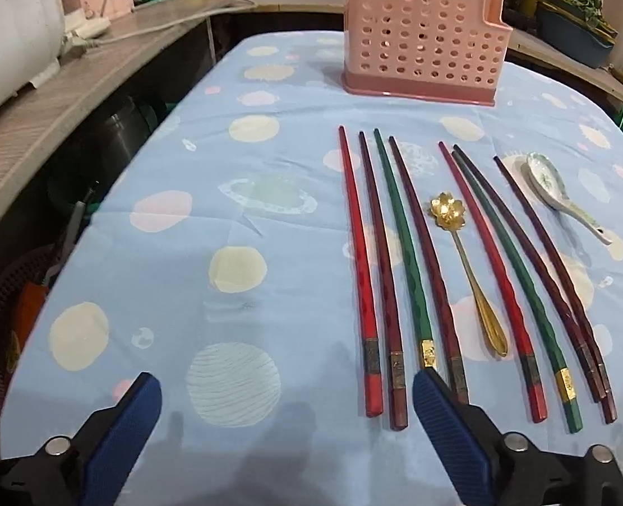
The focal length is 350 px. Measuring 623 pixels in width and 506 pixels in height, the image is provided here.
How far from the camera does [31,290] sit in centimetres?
29.9

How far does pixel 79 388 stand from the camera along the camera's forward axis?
151mm

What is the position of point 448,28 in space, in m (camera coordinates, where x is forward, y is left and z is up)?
(0.278, -0.144, 0.230)

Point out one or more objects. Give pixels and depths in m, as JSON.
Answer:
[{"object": "gold spoon", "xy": [468, 271], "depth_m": 0.205}]

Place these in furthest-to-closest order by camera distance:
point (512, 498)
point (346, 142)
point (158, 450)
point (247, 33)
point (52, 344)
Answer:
1. point (247, 33)
2. point (346, 142)
3. point (52, 344)
4. point (158, 450)
5. point (512, 498)

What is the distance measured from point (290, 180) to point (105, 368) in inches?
7.10

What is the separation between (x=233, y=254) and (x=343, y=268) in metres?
0.07

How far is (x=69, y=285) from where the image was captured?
19.4 cm

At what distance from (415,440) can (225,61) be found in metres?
0.49

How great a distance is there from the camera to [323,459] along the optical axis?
0.14 metres

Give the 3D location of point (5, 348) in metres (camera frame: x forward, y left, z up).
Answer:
(0.297, 0.388, -0.116)

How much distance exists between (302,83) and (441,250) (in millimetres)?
260

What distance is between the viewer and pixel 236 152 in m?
0.28

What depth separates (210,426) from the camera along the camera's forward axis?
0.15 m

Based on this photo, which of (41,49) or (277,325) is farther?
(41,49)

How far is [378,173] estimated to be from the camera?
260 mm

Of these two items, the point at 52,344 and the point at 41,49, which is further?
the point at 41,49

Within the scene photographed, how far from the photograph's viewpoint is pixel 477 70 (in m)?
0.32
